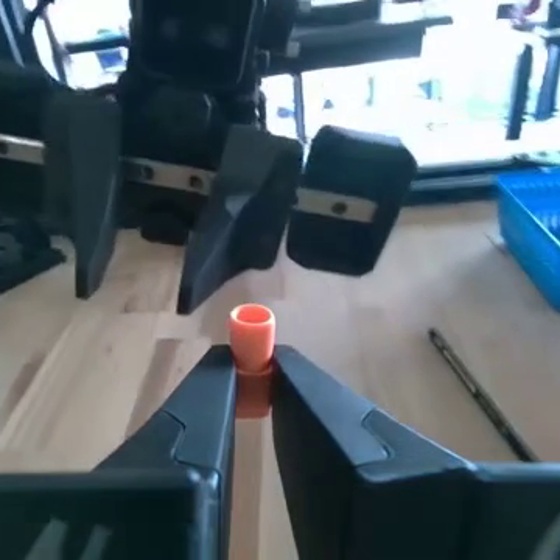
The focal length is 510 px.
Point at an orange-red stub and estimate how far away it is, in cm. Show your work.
Position in the image: (252, 318)
Endpoints: (252, 304), (252, 417)
Size in pixels = 417 - 304 = 113 px
Real size ≈ 2.3 cm
Depth = focal length × real size / size in pixels = 510 × 2.3 / 113 = 10.4 cm
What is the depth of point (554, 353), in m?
0.319
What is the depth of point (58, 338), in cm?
41.6
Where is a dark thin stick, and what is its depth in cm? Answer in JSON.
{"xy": [515, 442], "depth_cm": 26.5}
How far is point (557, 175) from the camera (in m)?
0.431
